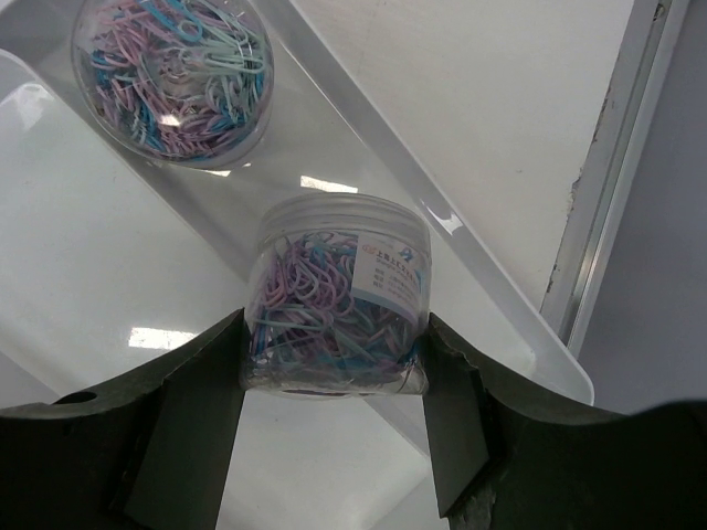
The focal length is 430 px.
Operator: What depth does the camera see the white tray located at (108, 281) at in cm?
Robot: 18.2 cm.
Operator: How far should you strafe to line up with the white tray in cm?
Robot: Left by 9.8 cm.
